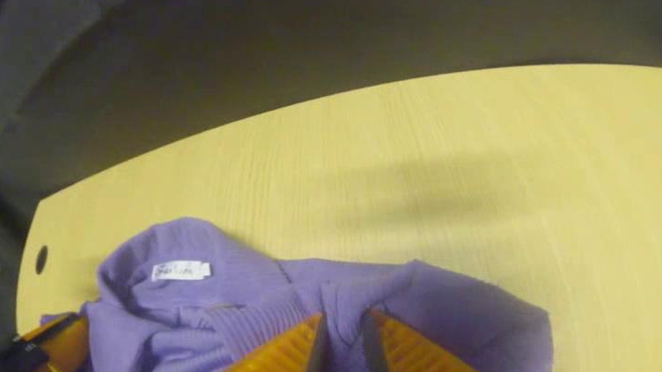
more distant: the spot at (473, 226) or the spot at (178, 93):
The spot at (178, 93).
more distant: the spot at (549, 275) or the spot at (524, 31):
The spot at (524, 31).
more distant: the spot at (372, 55) or the spot at (382, 229):
The spot at (372, 55).
the spot at (123, 63) depth (from camera):
216 mm.
point-to-point distance the spot at (178, 93)–the spot at (382, 229):
249 mm.
